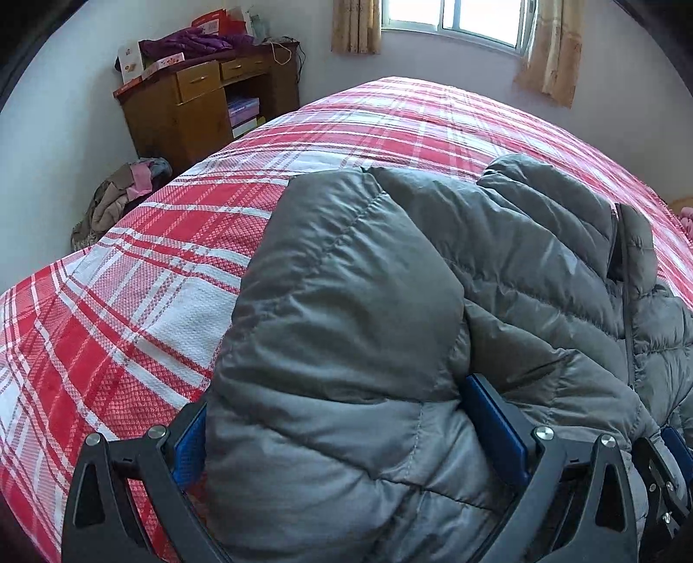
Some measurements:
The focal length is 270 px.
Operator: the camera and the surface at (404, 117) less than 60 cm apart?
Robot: Yes.
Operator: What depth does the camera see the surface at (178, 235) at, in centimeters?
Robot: 15.8 cm.
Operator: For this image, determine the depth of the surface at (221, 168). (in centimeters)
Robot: 21.4 cm.
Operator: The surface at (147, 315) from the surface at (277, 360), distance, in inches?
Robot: 4.1 in.
